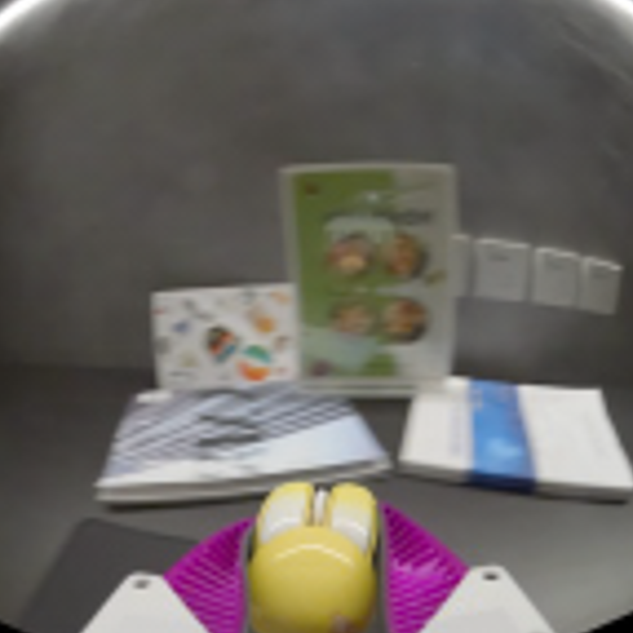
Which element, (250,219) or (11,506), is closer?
(11,506)

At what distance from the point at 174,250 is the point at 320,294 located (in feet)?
0.828

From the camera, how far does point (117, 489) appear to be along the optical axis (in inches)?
12.62

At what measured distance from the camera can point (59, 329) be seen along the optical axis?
2.077 feet

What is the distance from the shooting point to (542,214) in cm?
52.0

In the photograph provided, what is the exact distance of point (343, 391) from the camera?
0.543m

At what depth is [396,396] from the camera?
1.824 feet

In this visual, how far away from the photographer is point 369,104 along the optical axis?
501mm

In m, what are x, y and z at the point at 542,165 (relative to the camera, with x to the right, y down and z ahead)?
(0.352, -0.249, 0.498)

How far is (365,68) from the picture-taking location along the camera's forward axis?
0.485m

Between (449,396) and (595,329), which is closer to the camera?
(449,396)

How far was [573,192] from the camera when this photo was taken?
502 millimetres

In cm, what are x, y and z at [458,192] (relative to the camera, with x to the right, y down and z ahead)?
(20.8, -18.8, 52.6)

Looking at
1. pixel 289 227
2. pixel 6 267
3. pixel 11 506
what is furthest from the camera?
pixel 6 267

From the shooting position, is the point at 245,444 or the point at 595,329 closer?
the point at 245,444

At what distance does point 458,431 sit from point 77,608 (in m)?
0.439

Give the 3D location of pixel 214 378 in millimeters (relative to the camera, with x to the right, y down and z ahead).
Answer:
(-153, 91, 566)

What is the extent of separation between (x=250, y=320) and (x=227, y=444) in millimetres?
209

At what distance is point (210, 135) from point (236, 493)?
1.624ft

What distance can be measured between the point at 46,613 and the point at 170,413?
1.049 feet

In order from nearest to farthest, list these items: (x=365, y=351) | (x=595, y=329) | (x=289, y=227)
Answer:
(x=289, y=227) → (x=365, y=351) → (x=595, y=329)

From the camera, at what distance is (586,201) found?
0.502 metres

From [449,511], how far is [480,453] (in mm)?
83
